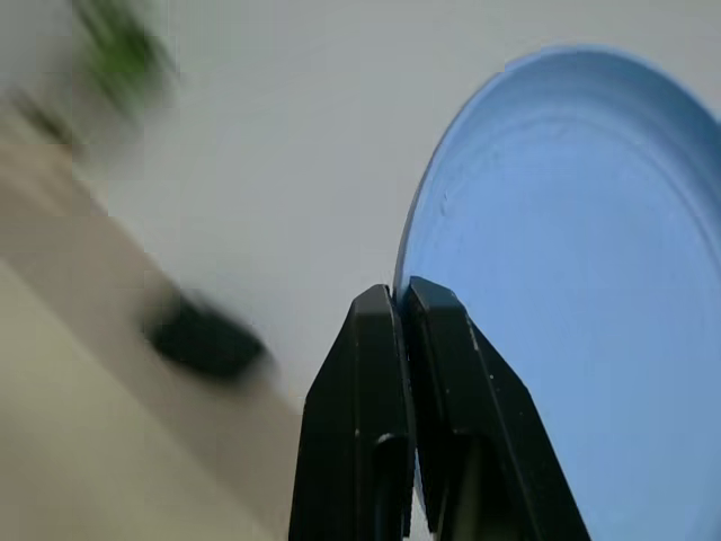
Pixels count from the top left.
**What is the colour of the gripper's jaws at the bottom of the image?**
The gripper's jaws are black.

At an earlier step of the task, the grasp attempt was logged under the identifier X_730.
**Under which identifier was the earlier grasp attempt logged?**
X_730

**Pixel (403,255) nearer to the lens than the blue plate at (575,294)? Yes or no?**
yes

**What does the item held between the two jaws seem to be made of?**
Plastic

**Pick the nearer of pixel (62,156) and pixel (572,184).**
pixel (572,184)

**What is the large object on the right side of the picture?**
A plate

